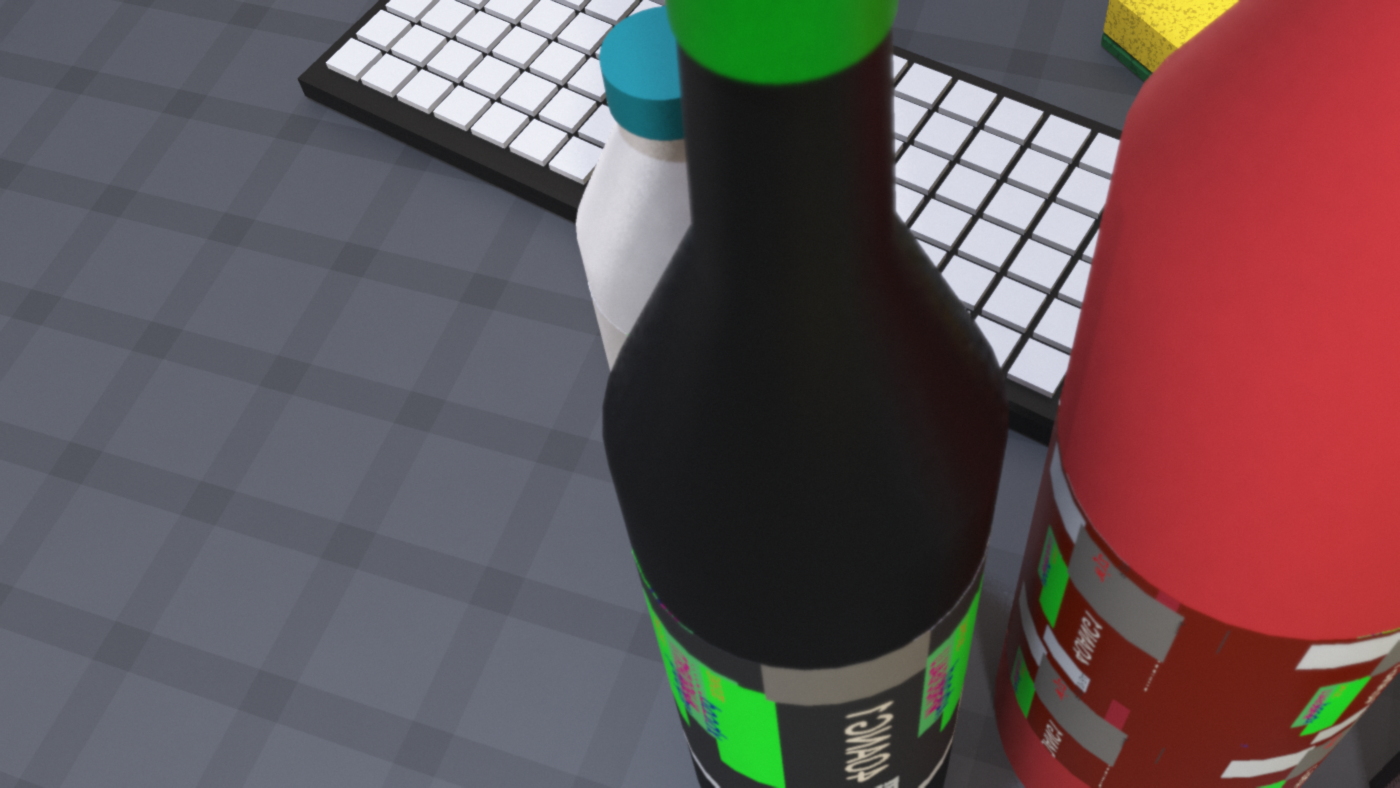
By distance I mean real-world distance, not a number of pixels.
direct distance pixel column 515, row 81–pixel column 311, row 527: 19.6 cm.
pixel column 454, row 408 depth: 49.7 cm.
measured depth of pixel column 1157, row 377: 23.0 cm.
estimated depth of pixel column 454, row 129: 55.2 cm.
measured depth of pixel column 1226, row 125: 20.6 cm.
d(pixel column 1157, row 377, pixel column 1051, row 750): 17.0 cm.
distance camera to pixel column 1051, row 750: 37.0 cm.
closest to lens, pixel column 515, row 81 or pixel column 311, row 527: Pixel column 311, row 527.
